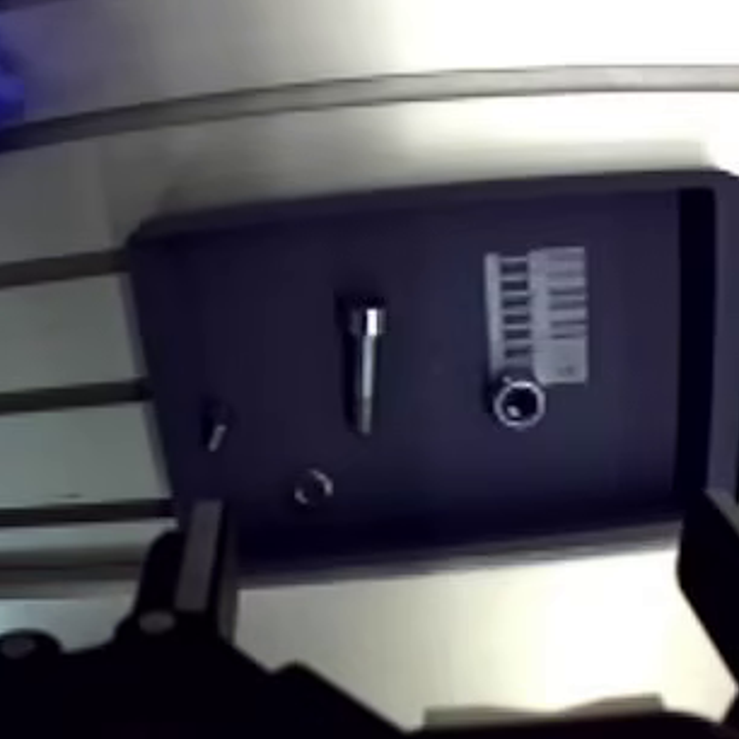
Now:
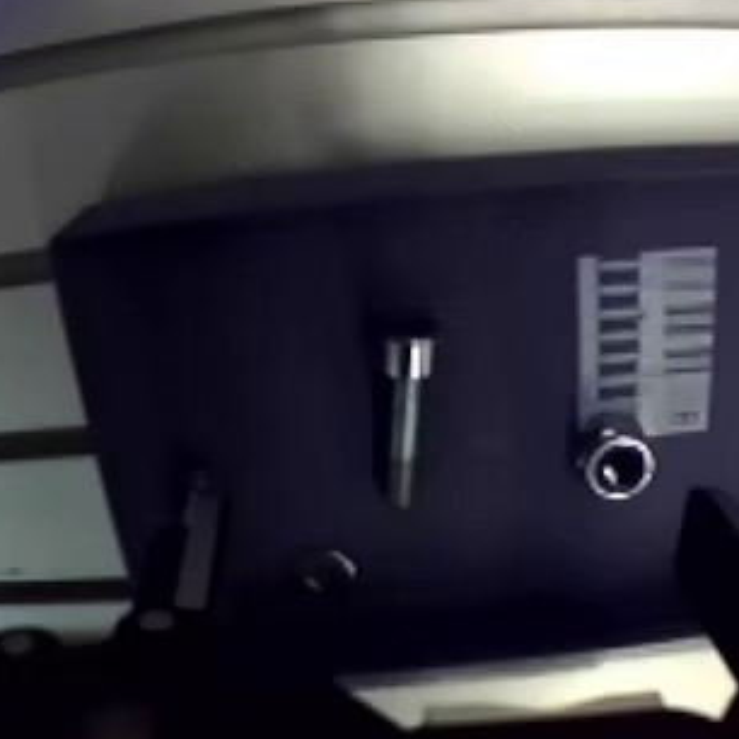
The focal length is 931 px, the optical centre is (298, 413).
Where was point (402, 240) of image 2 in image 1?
[364, 243]
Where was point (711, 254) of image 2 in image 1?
[581, 251]
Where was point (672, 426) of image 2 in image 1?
[559, 377]
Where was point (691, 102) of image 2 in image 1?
[566, 146]
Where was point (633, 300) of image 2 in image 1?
[525, 285]
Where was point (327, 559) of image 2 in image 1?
[309, 476]
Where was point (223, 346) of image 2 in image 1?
[240, 317]
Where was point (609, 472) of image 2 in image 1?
[514, 410]
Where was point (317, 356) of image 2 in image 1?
[306, 324]
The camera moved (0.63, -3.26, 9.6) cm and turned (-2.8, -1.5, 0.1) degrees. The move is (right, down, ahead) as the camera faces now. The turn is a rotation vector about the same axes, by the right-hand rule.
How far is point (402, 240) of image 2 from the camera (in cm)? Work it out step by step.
In image 1: (364, 243)
Lens distortion: small
Without the rotation = (364, 243) rotated by (2.8, 1.5, -0.1) degrees = (389, 195)
Disparity in y = 195 - 240 = -45 px
Pixels from centre = 195 - 413 = -218 px
Depth = (focal length * move down - pixels from centre * move ahead) / disparity = (931 * (-3.26) - (-218) * 9.6) / (-45) = (-3035.06 - (-2092.8)) / (-45) = -942.26 / (-45) = 20.9 cm
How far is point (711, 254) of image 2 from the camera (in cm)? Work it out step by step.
In image 1: (581, 251)
Lens distortion: too large to triangulate
Estimated depth ≈ 20.7 cm
